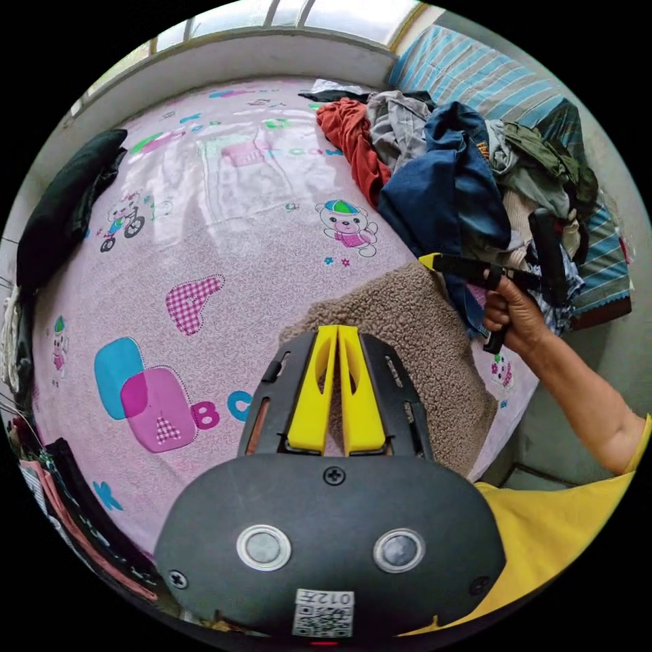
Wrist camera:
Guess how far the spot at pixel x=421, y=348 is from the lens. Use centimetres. Roughly 23.6 cm.
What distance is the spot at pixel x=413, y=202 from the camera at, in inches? It's roughly 12.2 in from the lens.
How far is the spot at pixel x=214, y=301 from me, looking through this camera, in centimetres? Around 25.9 cm.
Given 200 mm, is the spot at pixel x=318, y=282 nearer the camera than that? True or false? false
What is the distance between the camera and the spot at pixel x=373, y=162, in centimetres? About 33.7 cm from the camera.
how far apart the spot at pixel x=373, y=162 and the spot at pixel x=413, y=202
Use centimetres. Estimated: 15.3 cm.
